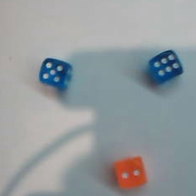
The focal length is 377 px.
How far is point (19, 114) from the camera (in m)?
0.173
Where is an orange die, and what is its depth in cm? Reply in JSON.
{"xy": [130, 173], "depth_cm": 15.9}
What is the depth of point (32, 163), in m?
0.172
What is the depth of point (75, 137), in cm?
17.2
